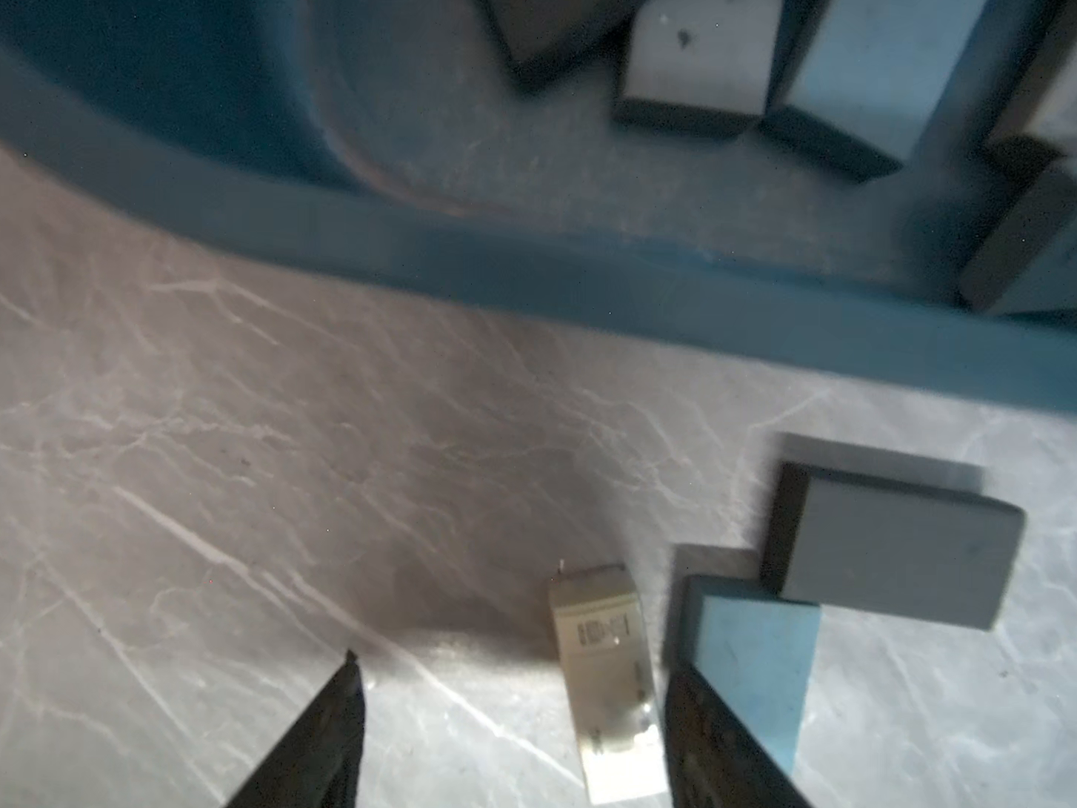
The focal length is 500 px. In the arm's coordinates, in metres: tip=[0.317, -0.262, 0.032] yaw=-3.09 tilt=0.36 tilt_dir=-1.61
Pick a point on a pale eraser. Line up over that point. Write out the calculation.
Pale eraser: at (609, 680)
Spot straight below the gripper: (516, 641)
Error right in the picture ≈ 0.019 m
Error up in the picture ≈ -0.001 m
Picture right, in the arm's axes = (cos(yaw), sin(yaw)) = (cos(-3.09), sin(-3.09)) = (-0.999, -0.052)
Picture up, in the arm's axes = (-sin(yaw), cos(yaw)) = (0.052, -0.999)
Move = error right · picture right + error up · picture up = 0.019 · (-0.999, -0.052) + (-0.001) · (0.052, -0.999) = (-0.019, 0.000) m
Target = tip + move = (0.317, -0.262) + (-0.019, 0.000) = (0.298, -0.262) m
Length of the move = √((-0.019)² + 0.000²) = 0.019 m
Lined up to begin with (within 0.02 m)? 0.019 < 0.02, so yes
